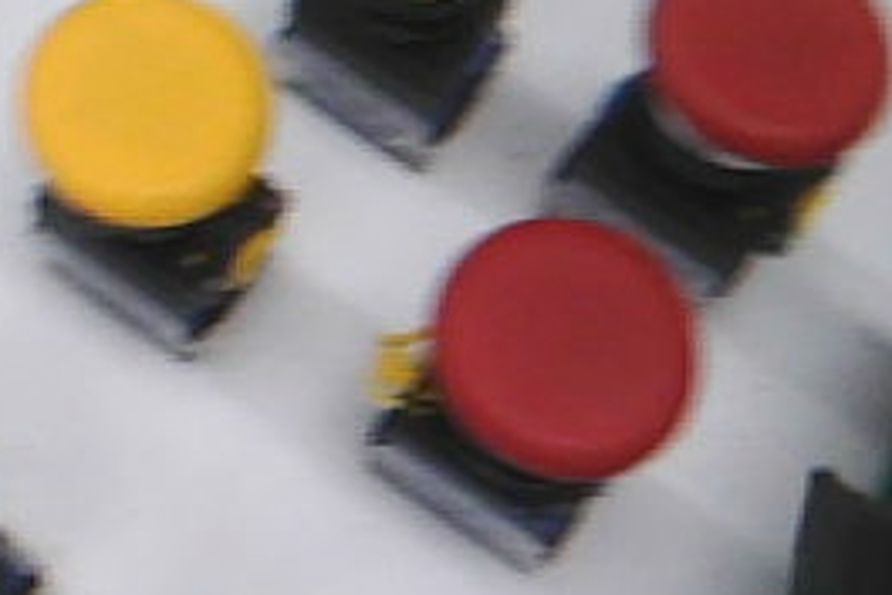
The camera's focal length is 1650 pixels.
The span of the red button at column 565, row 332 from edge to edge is 4 centimeters.
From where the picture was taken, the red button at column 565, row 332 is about 23 centimeters away.
